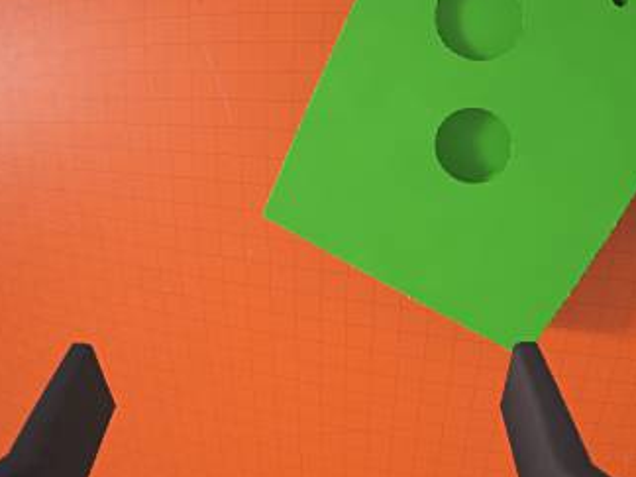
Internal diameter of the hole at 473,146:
0.024 metres
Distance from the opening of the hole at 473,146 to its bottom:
0.008 metres
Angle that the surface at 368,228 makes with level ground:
0 deg
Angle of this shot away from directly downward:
27 deg
